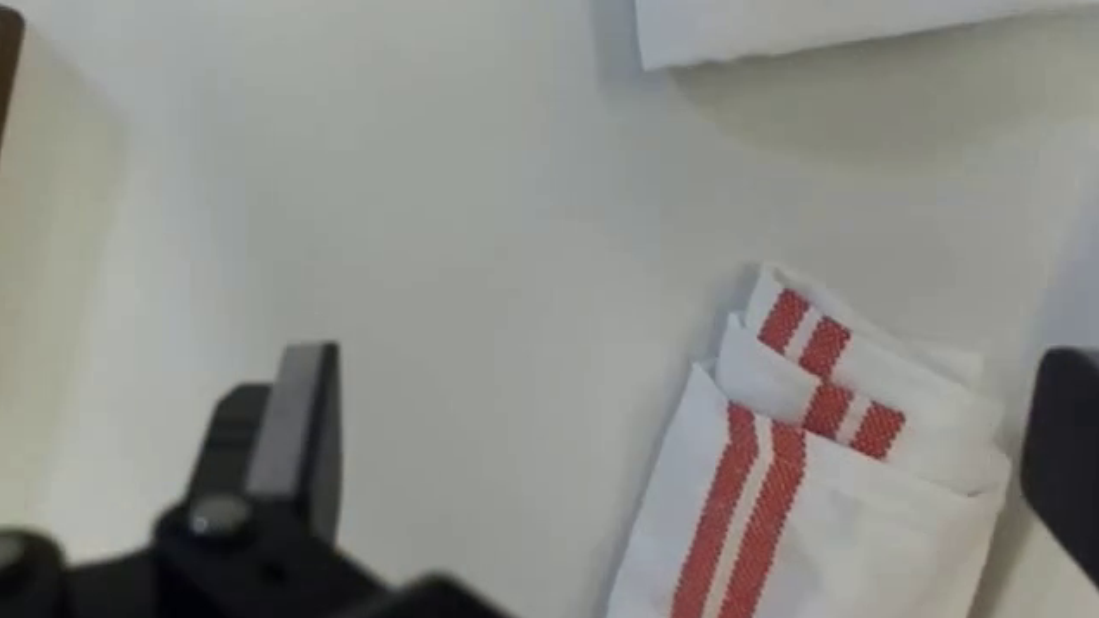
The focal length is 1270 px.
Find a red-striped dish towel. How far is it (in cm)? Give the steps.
Position in the image: (819, 508)
Edges: (656, 463), (979, 575)
Size in the image = sqrt((979 - 656)^2 + (575 - 463)^2) = 342 px
Physical size: about 10.1 cm
Distance = focal length * physical size / size in the image = 1270 * 10.1 / 342 = 37.5 cm
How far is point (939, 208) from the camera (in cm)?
39.3
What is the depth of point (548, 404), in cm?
41.4
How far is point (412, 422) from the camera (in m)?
0.419
